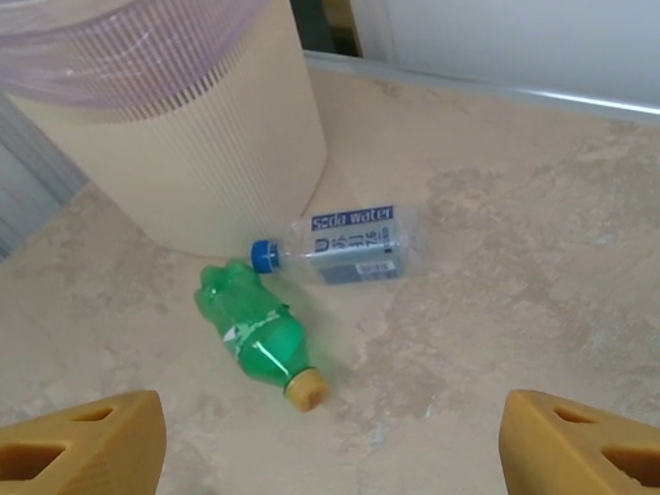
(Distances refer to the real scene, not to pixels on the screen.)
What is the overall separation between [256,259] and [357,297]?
10.2cm

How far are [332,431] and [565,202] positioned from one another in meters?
0.297

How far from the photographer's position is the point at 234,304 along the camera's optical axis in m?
0.435

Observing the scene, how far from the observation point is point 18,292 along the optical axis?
0.605m

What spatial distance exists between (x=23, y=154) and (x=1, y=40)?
1.341 ft

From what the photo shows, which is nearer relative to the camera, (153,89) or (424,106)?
(153,89)

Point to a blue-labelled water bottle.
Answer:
(350,243)

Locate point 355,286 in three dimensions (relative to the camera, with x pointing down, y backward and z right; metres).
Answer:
(0.036, -0.481, 0.024)

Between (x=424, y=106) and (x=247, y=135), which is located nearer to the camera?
(x=247, y=135)

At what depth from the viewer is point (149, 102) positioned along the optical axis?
367 mm

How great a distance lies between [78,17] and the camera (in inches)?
12.08

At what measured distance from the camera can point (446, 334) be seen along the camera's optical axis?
428 millimetres

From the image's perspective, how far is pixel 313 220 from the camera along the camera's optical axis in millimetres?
467

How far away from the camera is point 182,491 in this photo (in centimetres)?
40.6

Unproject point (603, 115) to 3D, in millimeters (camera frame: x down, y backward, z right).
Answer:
(-139, -530, 289)

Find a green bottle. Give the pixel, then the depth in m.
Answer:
[257, 335], 0.407 m

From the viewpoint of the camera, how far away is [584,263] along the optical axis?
43.3cm

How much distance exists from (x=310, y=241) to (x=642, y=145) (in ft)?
1.111

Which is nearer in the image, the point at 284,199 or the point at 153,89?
the point at 153,89
